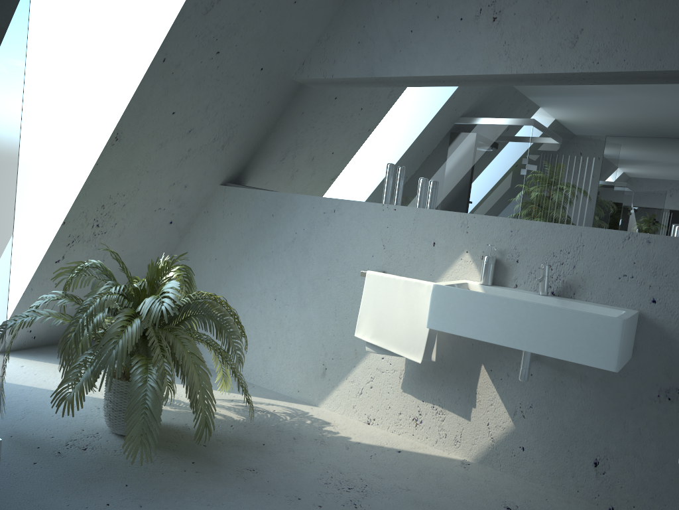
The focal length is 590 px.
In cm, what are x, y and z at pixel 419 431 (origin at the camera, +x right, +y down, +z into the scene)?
(42, 93, 311)

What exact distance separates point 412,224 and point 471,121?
0.61 m

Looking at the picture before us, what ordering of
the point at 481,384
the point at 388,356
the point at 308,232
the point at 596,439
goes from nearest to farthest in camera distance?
1. the point at 596,439
2. the point at 481,384
3. the point at 388,356
4. the point at 308,232

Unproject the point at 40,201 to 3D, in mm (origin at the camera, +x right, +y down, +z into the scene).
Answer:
(-1732, -309, 3402)

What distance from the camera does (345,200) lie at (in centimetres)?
336

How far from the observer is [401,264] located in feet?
10.4

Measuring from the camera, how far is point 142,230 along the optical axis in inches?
148

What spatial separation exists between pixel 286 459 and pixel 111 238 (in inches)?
71.4

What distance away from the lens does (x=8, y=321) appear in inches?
97.4

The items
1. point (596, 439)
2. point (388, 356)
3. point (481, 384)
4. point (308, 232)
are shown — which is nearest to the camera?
point (596, 439)

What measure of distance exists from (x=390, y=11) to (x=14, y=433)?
2798 mm

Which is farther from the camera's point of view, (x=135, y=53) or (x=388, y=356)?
(x=388, y=356)

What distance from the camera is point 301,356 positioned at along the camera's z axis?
3.53 m

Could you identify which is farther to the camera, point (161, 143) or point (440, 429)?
point (161, 143)

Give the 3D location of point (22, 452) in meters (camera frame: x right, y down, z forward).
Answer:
(-1.33, 0.83, 2.48)

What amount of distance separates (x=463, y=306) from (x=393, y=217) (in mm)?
807

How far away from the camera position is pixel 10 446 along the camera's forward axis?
2518mm

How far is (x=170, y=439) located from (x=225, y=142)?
5.84 feet

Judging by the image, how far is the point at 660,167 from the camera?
2591 mm

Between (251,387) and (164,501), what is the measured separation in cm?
145

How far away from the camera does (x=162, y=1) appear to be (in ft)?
9.24

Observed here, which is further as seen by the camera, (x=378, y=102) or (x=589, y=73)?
(x=378, y=102)

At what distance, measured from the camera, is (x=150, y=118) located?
3.12 m
